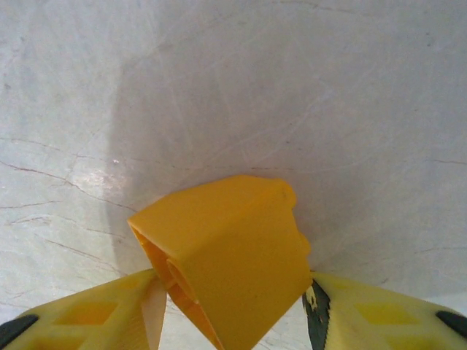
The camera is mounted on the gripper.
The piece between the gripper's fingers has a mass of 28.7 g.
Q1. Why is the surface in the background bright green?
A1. The surface in the background isn't green; it's pale grey with thin darker lines.

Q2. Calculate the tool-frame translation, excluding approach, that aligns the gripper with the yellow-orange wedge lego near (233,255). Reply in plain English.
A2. You'd go 0.1 centimeters to the left and 3.1 centimeters up.

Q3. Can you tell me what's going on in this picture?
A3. A gripper with two yellowish fingers is at the bottom of the view, with an angular yellow-orange piece between them. Behind it is a pale grey surface with thin, crack-like lines and some soft shadows.

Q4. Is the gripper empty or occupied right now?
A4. Occupied

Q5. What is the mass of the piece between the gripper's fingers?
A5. The piece between the gripper's fingers has a mass of 28.7 g.

